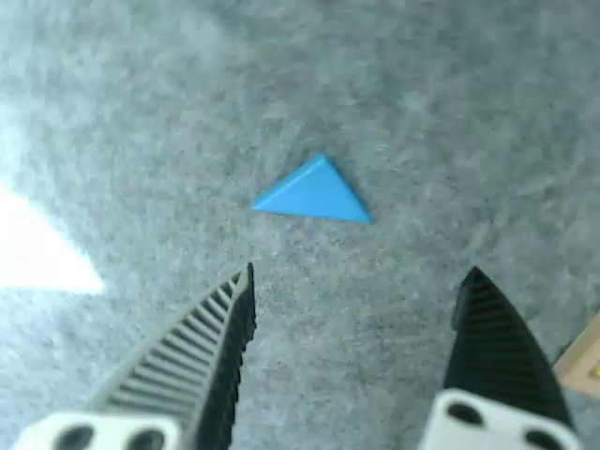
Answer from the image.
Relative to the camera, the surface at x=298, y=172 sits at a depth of 15.9 cm.
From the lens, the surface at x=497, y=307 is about 10.0 cm away.
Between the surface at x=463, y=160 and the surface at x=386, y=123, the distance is 3.3 cm.
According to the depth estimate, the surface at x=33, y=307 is 18.7 cm from the camera.
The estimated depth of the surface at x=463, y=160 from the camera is 16.1 cm.
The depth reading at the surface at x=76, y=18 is 14.2 cm.
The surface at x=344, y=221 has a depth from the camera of 17.0 cm.
